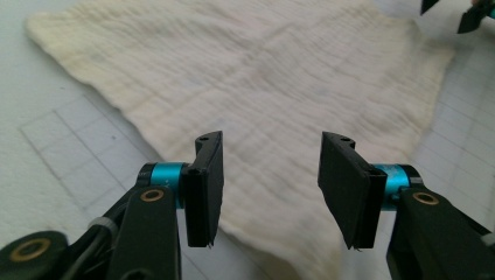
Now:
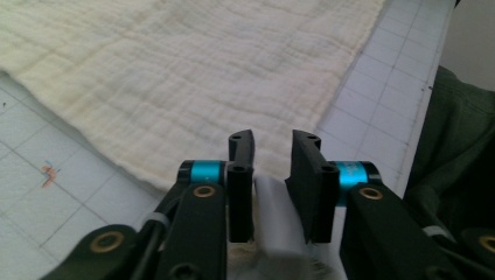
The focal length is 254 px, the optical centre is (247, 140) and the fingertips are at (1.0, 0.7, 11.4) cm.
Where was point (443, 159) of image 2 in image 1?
out of view
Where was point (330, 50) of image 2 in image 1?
[400, 126]
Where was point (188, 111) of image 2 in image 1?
[270, 170]
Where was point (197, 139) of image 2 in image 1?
[277, 200]
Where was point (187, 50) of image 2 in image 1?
[270, 108]
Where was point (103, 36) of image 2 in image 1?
[197, 84]
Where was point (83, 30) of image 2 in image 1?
[180, 77]
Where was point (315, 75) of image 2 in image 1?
[386, 151]
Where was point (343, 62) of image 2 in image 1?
[411, 141]
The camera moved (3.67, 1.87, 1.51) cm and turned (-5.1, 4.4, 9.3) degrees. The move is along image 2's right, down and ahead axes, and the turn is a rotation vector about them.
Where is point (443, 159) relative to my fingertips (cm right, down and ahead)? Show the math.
In image 1: out of view, so can't triangulate
Estimated depth ≈ 25.4 cm
Right of the camera = (x - centre x) · depth / focal length = (443 - 247) · 25.4 / 254 = 19.6 cm
Down from the camera = (y - centre y) · depth / focal length = (159 - 140) · 25.4 / 254 = 1.9 cm
From the fingertips = (right, down, depth) - fingertips = (19.6, 1.9, 25.4) - (1.0, 0.7, 11.4) = (18.6, 1.2, 14.0) cm
Between the fingers? no
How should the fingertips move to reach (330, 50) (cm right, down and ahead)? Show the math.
In image 1: (400, 126)
Lens distortion: small
Without the rotation = (400, 126) rotated by (5.1, -4.4, -9.3) degrees = (370, 82)
Parallax in x = 370 - 330 = 40 px
Pixels from centre = 370 - 247 = 123 px
Depth = (focal length · move right - pixels from centre · move ahead) / parallax = (254 · 3.67 - 123 · 1.51) / 40 = (932.18 - 185.73) / 40 = 746.45 / 40 = 18.7 cm
Right of the camera = (x - centre x) · depth / focal length = (330 - 247) · 18.7 / 254 = 6.1 cm
Down from the camera = (y - centre y) · depth / focal length = (50 - 140) · 18.7 / 254 = -6.6 cm
From the fingertips = (right, down, depth) - fingertips = (6.1, -6.6, 18.7) - (1.0, 0.7, 11.4) = (5.1, -7.3, 7.3) cm
Between the fingers? no
